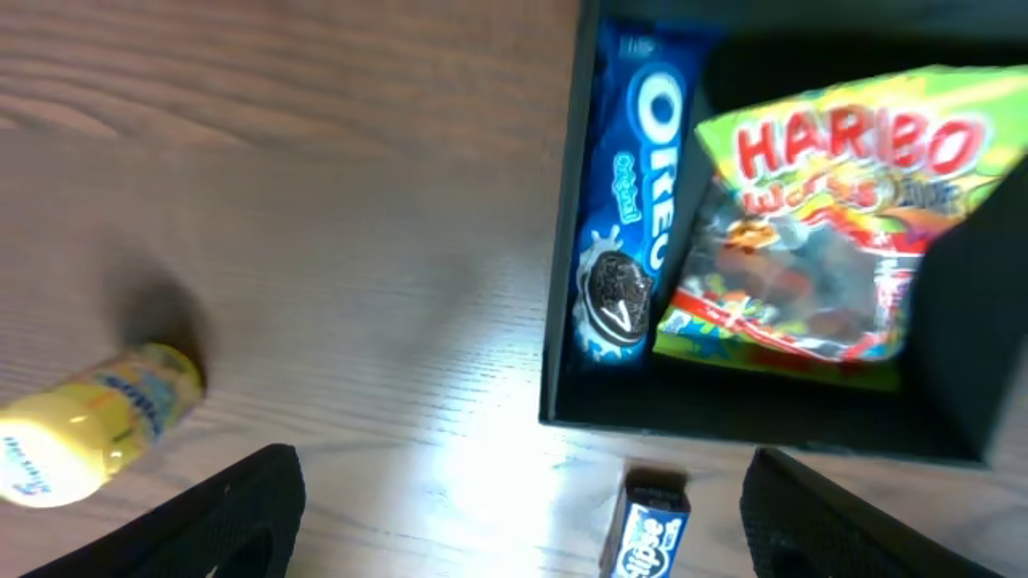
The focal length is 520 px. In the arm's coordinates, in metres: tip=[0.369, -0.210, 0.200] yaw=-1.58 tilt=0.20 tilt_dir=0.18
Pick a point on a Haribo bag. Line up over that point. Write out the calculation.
Haribo bag: at (819, 209)
Spot straight below the gripper: (531, 255)
Error right in the picture ≈ 0.133 m
Error up in the picture ≈ 0.032 m
Picture right, in the arm's axes = (cos(yaw), sin(yaw)) = (cos(-1.58), sin(-1.58)) = (-0.009, -1.000)
Picture up, in the arm's axes = (-sin(yaw), cos(yaw)) = (1.000, -0.009)
Move = error right × picture right + error up × picture up = 0.133 × (-0.009, -1.000) + 0.032 × (1.000, -0.009) = (0.031, -0.133) m
New position = tip + move = (0.369, -0.210) + (0.031, -0.133) = (0.400, -0.343) m
Distance to move = √(0.031² + (-0.133)²) = 0.137 m
Lined up already (within 0.02 m)? 0.137 ≥ 0.02, so no
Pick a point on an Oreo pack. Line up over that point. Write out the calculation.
Oreo pack: at (633, 209)
Spot straight below the gripper: (531, 255)
Error right in the picture ≈ 0.047 m
Error up in the picture ≈ 0.031 m
Picture right, in the arm's axes = (cos(yaw), sin(yaw)) = (cos(-1.58), sin(-1.58)) = (-0.009, -1.000)
Picture up, in the arm's axes = (-sin(yaw), cos(yaw)) = (1.000, -0.009)
Move = error right × picture right + error up × picture up = 0.047 × (-0.009, -1.000) + 0.031 × (1.000, -0.009) = (0.031, -0.047) m
New position = tip + move = (0.369, -0.210) + (0.031, -0.047) = (0.400, -0.257) m
Distance to move = √(0.031² + (-0.047)²) = 0.056 m
Lined up already (within 0.02 m)? 0.056 ≥ 0.02, so no
